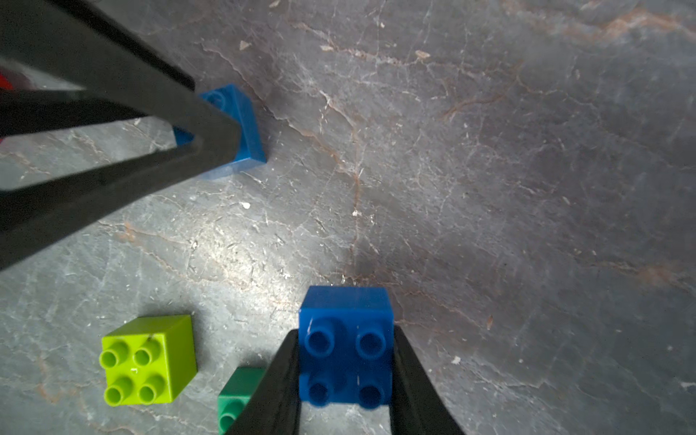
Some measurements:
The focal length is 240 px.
**How far is the spot at pixel (562, 289) to the blue brick seen at (347, 307), in centimeters? Leave out the unit.**
11.5

**How far from the camera would you say the spot at pixel (595, 283) is, in centimeters? Leave out the unit.**
12.1

**Check whether the distance from the camera to the blue brick seen at (347, 307) is below 14 centimeters.**
Yes

**Compute the norm of the vector from the spot at pixel (595, 283) to the spot at pixel (502, 127). Measure in centimeters. Leave out the unit.**
8.6

**Estimate, in the real 3D scene, the distance from the spot at pixel (400, 235) to the spot at pixel (392, 148). Measure in centimeters. Leave out the unit.**
4.1

